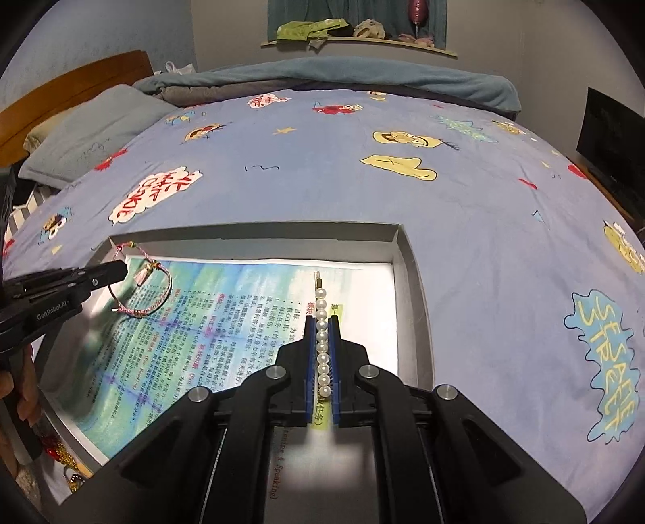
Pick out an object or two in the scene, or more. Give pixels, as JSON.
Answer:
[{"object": "pearl hair clip", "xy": [321, 323]}]

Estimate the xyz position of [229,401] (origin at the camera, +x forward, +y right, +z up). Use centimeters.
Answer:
(6.4, -2.7, -4.2)

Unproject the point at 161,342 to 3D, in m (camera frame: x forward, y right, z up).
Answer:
(0.146, -0.113, -0.056)

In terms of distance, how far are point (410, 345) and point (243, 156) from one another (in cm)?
36.4

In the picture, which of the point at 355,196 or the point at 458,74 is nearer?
the point at 355,196

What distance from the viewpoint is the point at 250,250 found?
18.3 cm

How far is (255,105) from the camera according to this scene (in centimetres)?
65.0

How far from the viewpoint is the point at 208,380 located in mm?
126

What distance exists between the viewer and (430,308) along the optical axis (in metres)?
0.150

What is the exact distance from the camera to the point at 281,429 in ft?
0.344

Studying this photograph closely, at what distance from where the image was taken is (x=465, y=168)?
29.7 cm

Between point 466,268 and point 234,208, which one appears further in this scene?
point 234,208

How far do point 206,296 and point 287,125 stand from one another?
1.418 feet

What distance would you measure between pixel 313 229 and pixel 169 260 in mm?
143

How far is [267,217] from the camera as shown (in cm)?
23.3

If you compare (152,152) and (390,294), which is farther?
(152,152)

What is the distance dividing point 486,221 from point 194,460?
28.0cm

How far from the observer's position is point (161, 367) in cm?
13.2
